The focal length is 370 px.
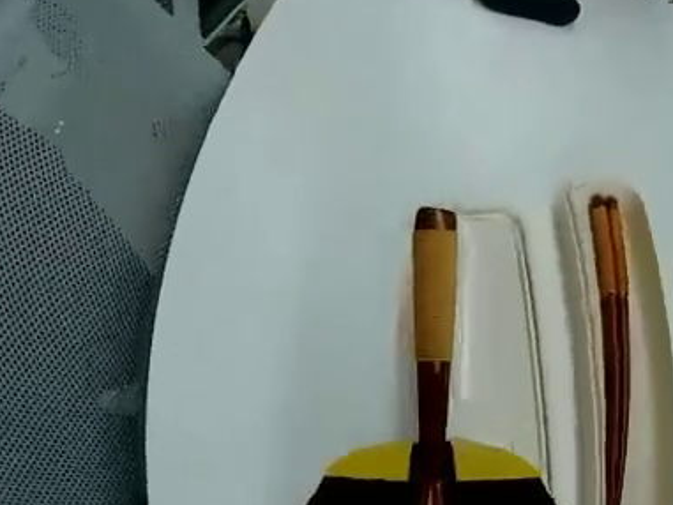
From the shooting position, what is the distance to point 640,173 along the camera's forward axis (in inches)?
7.38

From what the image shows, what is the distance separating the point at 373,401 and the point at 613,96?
28.1 centimetres

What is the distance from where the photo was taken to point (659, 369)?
132mm

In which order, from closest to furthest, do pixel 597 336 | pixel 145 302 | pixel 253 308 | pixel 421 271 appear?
pixel 421 271 < pixel 597 336 < pixel 253 308 < pixel 145 302

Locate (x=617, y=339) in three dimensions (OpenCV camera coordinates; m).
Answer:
(0.144, 0.045, 0.150)

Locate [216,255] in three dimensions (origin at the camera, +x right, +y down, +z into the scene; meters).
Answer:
(-0.074, 0.001, 0.221)

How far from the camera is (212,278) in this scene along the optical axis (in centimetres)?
21.6

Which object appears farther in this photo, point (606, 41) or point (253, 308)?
point (606, 41)

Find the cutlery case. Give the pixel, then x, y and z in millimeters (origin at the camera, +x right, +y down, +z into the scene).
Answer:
(502,350), at (82, 50, 170)

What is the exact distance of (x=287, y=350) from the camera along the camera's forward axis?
192 mm

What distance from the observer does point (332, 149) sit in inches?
9.12

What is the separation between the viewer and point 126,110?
218mm

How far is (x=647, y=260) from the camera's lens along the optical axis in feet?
0.49

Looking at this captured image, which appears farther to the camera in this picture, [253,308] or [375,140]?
[375,140]

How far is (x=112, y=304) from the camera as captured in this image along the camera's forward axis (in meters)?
0.22

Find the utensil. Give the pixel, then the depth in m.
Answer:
[435,325], 0.124 m

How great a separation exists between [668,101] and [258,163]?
0.34 metres

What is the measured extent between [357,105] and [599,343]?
0.693 ft

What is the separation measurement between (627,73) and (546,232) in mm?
195
